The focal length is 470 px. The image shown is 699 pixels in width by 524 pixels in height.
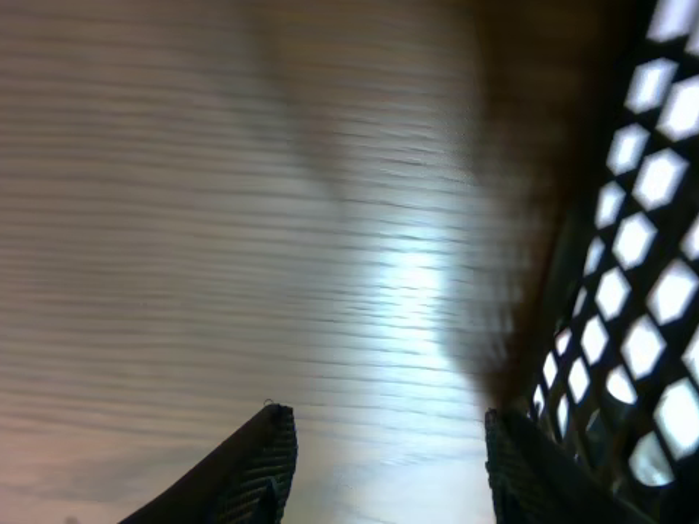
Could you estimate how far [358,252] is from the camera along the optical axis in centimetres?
13.5

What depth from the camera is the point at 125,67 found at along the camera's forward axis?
0.112 meters

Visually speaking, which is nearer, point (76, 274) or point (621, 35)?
point (621, 35)

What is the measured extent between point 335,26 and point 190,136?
0.045m

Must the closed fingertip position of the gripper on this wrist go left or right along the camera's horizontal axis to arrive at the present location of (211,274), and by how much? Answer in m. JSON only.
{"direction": "left", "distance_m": 0.046}

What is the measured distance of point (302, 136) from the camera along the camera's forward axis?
118mm

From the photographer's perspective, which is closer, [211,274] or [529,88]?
[529,88]

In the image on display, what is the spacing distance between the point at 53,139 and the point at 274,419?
0.090 metres

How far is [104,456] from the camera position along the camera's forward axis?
0.641 ft

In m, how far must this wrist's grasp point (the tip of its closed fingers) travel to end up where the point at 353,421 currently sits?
0.085

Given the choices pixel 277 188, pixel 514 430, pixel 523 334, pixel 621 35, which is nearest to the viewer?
pixel 514 430

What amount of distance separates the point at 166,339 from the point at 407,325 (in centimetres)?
7.8

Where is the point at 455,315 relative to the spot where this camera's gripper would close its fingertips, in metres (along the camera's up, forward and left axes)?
(0.017, 0.051, -0.027)

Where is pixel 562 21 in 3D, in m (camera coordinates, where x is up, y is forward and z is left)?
(0.053, 0.099, -0.047)

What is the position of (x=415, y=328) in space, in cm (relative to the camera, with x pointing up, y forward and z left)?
(-2.1, 15.0, -2.1)

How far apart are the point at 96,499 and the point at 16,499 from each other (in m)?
0.035

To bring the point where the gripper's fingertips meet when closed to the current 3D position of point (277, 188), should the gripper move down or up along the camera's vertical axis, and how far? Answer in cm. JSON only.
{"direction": "up", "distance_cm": 5.3}

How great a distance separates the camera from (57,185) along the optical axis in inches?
5.10

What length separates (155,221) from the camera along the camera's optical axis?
0.439 ft

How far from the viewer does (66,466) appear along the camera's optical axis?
0.659ft

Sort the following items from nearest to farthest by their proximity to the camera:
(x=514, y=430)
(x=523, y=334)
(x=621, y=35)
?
(x=514, y=430), (x=621, y=35), (x=523, y=334)

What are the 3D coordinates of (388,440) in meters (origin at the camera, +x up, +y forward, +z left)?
(-0.069, 0.181, -0.015)

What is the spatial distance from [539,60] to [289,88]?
58 mm

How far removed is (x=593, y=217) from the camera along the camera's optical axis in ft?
0.402

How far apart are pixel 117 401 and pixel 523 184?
0.517 feet

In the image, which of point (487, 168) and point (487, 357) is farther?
point (487, 357)

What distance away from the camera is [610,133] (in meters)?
0.111
